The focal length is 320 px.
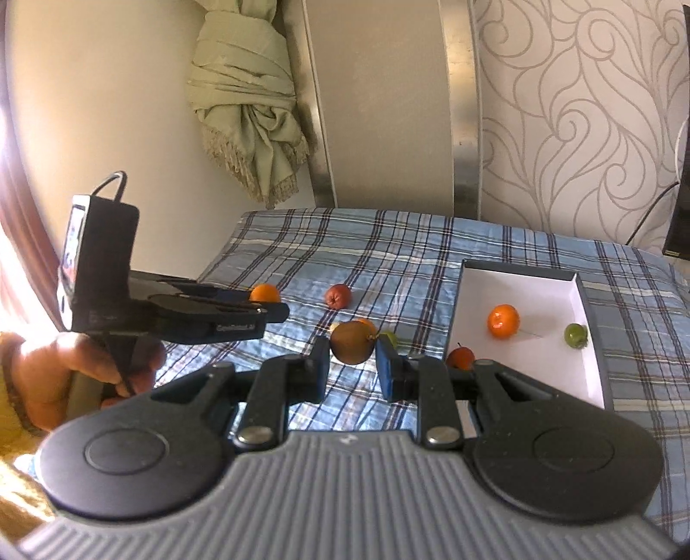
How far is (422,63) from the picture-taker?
1.676ft

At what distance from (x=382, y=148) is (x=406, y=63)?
19.2cm

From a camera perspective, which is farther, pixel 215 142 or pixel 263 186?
pixel 263 186

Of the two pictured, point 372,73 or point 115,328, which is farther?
point 372,73

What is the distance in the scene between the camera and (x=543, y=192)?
0.587 metres

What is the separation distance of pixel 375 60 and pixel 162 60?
17.39 inches

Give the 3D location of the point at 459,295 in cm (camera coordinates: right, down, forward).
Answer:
(14.1, 4.0, 39.7)

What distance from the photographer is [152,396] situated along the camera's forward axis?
0.062 metres

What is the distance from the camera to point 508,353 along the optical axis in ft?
1.050

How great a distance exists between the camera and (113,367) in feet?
0.504

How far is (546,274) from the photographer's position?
0.383m

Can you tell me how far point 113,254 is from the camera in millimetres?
142

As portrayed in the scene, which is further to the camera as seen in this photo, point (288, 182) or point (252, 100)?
point (288, 182)

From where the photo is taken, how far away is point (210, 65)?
0.501 meters

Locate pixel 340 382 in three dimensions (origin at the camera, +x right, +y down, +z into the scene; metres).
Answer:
(-0.011, 0.128, 0.331)

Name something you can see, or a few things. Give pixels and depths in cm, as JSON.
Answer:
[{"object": "brown fruit", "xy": [352, 343], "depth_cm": 12.9}]

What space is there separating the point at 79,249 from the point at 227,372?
4.91 inches

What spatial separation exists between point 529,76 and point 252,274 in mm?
645
